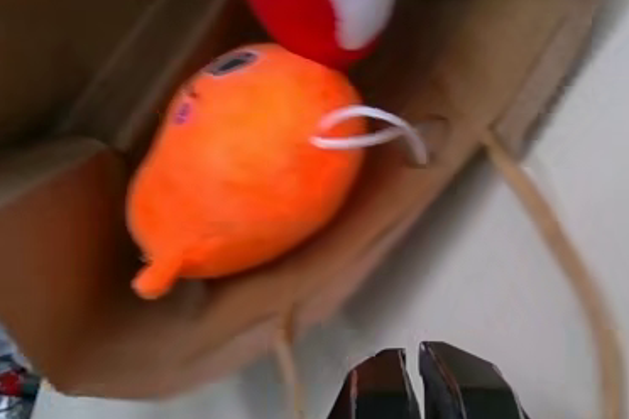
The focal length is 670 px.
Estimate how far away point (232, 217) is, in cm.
17.0
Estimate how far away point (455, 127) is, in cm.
17.0
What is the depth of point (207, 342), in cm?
18.6
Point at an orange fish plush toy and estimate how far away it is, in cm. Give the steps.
Location: (234, 185)
Endpoints: (196, 277), (304, 57)
Apparent span = sqrt((304 - 196)^2 + (277 - 57)^2) = 245 px
True span ≈ 6.5 cm
Depth = focal length * true span / apparent span = 670 * 6.5 / 245 = 17.8 cm
